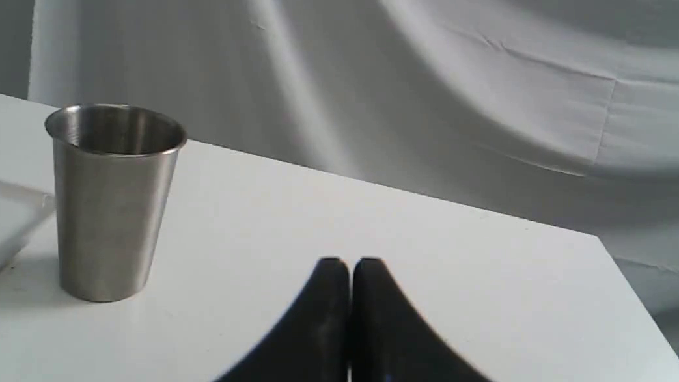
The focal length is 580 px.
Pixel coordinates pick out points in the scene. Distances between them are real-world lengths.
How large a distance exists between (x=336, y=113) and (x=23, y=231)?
1.002 m

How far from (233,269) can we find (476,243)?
0.954 ft

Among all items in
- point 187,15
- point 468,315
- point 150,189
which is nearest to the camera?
point 150,189

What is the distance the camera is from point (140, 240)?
408mm

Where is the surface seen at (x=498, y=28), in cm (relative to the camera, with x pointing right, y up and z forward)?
(37.2, 38.0, 135.3)

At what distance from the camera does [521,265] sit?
633 millimetres

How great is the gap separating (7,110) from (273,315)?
0.421m

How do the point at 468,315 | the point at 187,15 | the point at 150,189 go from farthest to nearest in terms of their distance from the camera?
the point at 187,15 → the point at 468,315 → the point at 150,189

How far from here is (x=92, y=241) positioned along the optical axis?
392 mm

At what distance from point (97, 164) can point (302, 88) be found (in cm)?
101.1

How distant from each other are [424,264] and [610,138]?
1.046 m

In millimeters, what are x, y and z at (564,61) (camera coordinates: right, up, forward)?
(532, 307, 1375)

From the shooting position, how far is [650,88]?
138.1 cm

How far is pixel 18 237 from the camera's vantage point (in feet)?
1.506

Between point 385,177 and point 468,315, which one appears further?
point 385,177

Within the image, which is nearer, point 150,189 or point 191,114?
point 150,189

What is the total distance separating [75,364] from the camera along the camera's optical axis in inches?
14.33

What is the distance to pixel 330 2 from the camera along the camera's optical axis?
1308 millimetres

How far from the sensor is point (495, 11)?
1338mm

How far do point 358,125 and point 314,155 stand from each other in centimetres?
13.8

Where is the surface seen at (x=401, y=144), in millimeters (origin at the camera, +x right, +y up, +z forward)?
(157, 117, 1470)

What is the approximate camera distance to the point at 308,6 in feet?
4.280

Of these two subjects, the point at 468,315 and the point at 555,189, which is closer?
the point at 468,315
